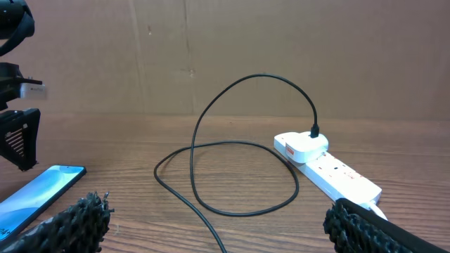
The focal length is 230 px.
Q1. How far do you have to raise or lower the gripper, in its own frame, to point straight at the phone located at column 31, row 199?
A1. Down by 180 mm.

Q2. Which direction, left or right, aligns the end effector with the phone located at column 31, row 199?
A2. Left.

